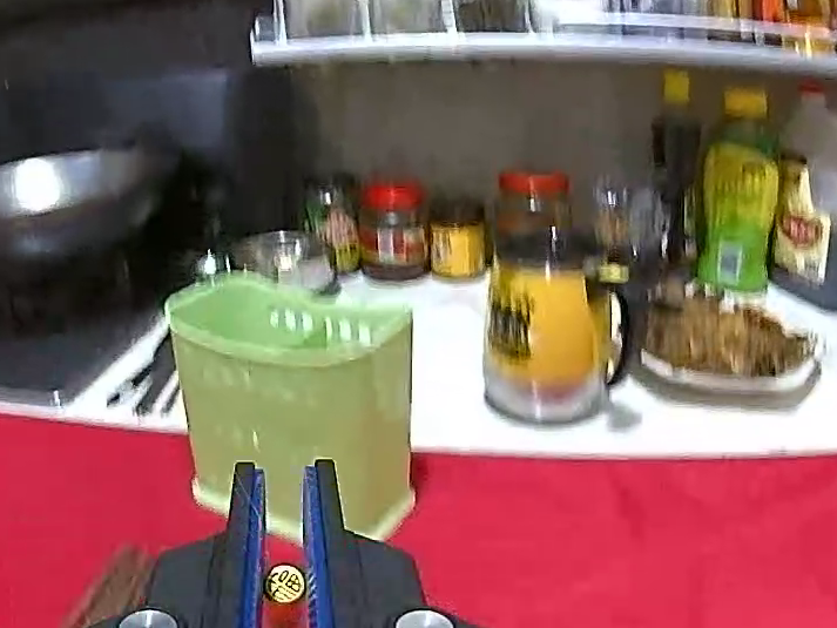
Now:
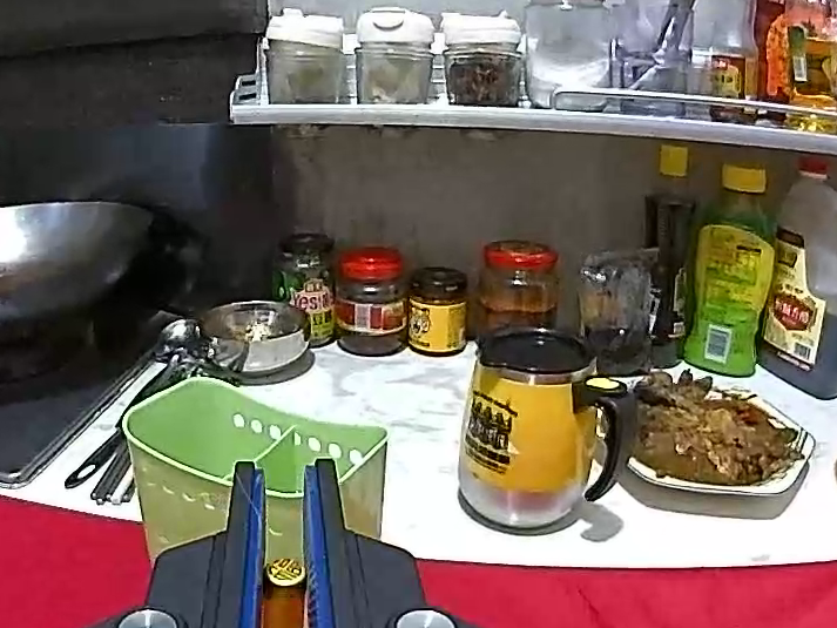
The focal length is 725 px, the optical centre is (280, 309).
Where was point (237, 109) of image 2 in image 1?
[257, 49]
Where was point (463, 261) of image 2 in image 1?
[480, 190]
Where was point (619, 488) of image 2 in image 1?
[637, 384]
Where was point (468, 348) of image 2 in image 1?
[488, 270]
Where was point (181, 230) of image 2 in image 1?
[205, 173]
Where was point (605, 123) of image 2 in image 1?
[607, 50]
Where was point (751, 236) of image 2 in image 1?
[756, 157]
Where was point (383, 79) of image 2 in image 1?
[395, 15]
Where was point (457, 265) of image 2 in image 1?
[474, 195]
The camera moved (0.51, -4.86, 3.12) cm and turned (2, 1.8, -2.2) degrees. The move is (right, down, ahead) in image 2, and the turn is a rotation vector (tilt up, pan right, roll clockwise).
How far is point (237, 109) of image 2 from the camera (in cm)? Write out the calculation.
In image 1: (257, 49)
Lens distortion: too large to triangulate
Depth ≈ 71.3 cm
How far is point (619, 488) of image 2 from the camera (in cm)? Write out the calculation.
In image 1: (637, 384)
Lens distortion: too large to triangulate
Depth ≈ 54.5 cm
